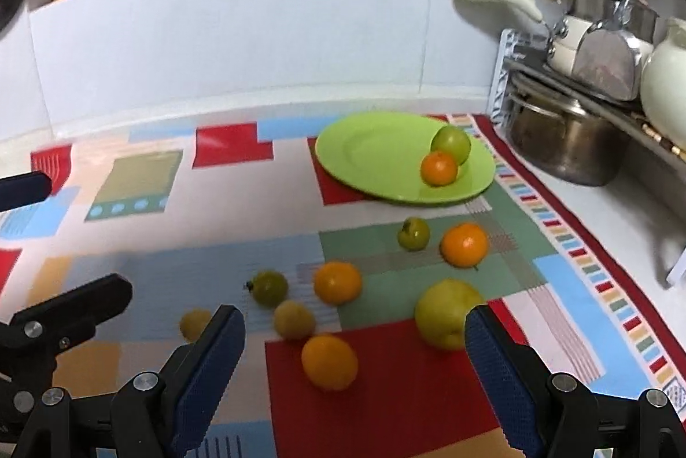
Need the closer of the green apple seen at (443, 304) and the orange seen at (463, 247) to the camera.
The green apple.
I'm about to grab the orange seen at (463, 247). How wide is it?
1.6 in.
